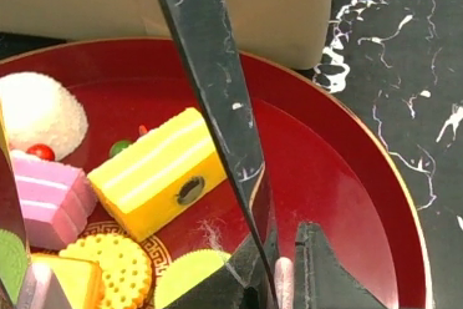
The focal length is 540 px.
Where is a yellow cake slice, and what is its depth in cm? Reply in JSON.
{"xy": [147, 183], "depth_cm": 25.3}
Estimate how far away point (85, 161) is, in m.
0.295
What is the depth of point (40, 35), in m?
0.349
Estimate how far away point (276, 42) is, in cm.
31.6
